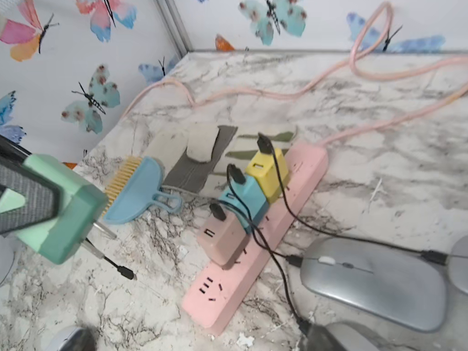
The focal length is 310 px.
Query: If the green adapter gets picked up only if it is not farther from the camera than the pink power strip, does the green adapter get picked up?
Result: Yes
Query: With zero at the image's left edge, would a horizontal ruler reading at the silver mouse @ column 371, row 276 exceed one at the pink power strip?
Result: Yes
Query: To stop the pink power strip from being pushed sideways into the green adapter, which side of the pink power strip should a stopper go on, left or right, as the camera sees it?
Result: Left
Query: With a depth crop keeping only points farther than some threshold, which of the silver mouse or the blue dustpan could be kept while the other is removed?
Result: The blue dustpan
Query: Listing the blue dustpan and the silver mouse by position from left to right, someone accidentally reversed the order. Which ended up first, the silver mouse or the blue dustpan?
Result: The silver mouse
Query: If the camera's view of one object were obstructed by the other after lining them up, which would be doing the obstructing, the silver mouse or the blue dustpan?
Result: The silver mouse
